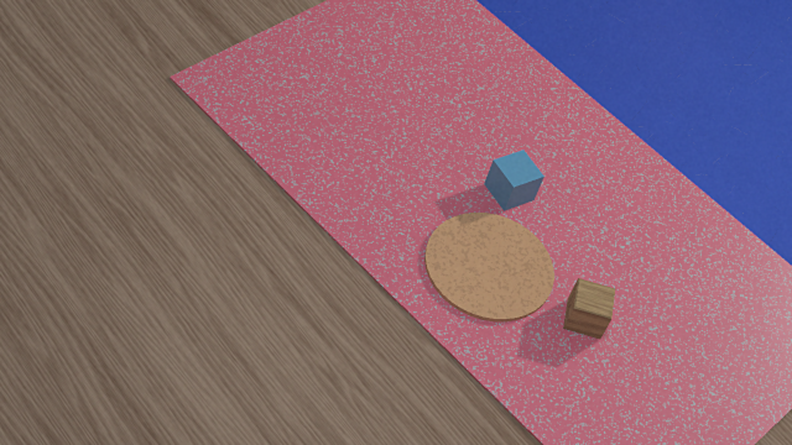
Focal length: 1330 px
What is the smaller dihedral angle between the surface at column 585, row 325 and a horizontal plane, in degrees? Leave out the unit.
90
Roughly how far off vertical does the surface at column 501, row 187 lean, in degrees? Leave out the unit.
0
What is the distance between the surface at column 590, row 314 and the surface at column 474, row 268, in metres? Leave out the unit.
0.099
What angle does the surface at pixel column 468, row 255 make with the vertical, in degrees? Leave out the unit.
90
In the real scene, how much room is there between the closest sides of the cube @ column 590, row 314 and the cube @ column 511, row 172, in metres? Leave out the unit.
0.095
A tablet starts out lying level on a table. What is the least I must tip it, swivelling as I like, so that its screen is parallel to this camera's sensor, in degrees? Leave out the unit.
40
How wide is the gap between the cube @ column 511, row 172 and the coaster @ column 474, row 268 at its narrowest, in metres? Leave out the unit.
0.010
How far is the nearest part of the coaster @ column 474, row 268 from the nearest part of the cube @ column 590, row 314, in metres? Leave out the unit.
0.014
